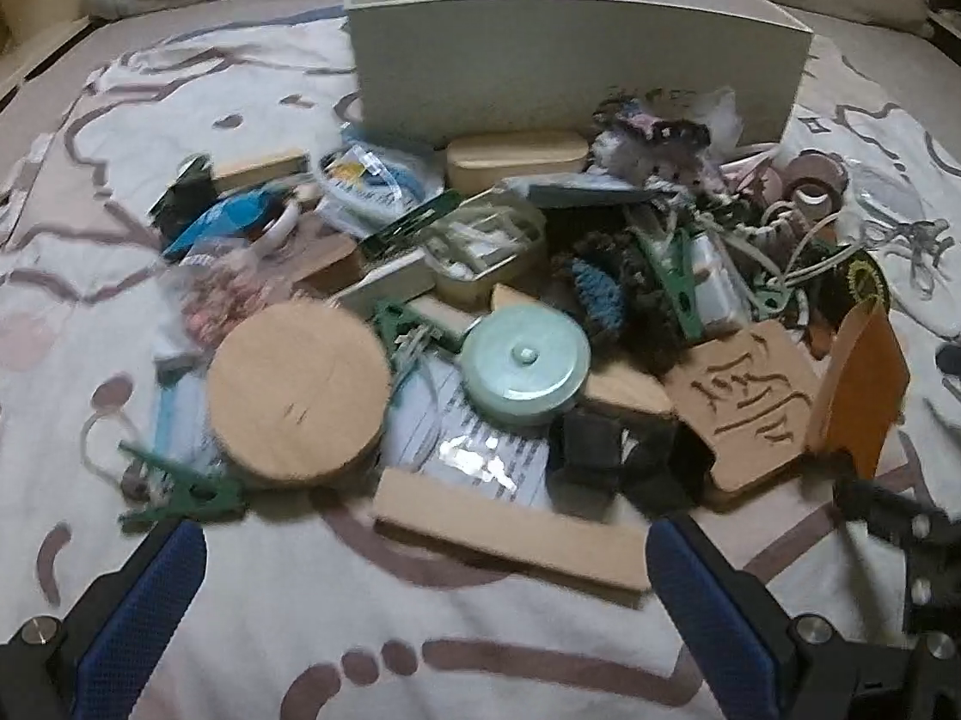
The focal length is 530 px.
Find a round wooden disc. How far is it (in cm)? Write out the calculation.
Pixel: (299, 385)
Endpoints: (207, 393), (389, 393)
Apparent span = 389 - 207 = 182 px
Real span ~ 6.5 cm
Distance from the camera = focal length * real span / apparent span = 530 * 6.5 / 182 = 18.9 cm
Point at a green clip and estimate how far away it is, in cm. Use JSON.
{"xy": [199, 497], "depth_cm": 17.4}
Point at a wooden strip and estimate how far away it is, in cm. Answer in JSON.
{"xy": [577, 548], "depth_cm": 15.8}
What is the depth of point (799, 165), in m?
0.251
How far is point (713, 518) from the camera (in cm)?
16.6
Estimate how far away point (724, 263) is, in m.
0.206
